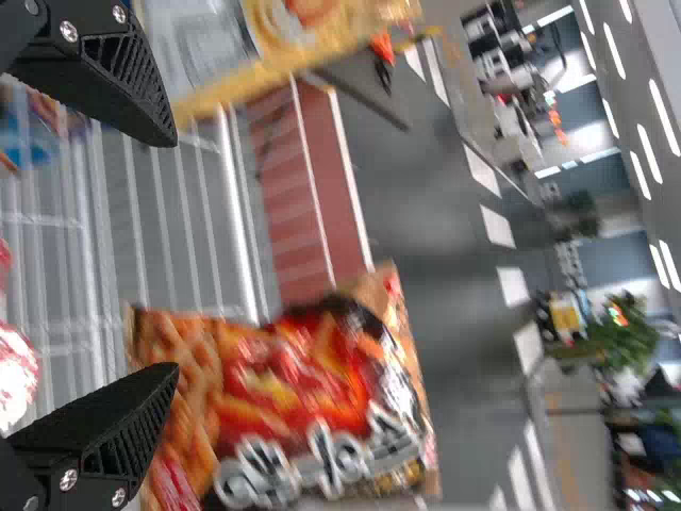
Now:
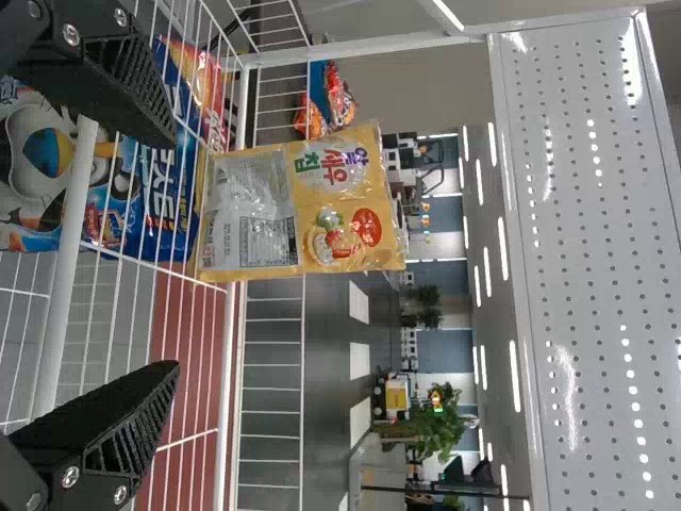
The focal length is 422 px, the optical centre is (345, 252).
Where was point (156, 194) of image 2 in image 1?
hidden
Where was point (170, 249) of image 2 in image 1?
hidden
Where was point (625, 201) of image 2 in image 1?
out of view
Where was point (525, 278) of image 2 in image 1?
out of view
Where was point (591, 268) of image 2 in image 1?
out of view
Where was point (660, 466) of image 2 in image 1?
out of view
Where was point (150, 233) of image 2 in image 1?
hidden
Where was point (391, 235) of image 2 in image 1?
out of view
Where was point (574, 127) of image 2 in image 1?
out of view
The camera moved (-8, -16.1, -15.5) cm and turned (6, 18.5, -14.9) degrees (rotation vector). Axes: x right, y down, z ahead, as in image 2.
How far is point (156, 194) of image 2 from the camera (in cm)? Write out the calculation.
Match in image 1: hidden, so can't triangulate
Depth ~ 48.3 cm
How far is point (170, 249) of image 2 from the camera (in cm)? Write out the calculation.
Match in image 1: hidden, so can't triangulate
Depth ~ 49.5 cm
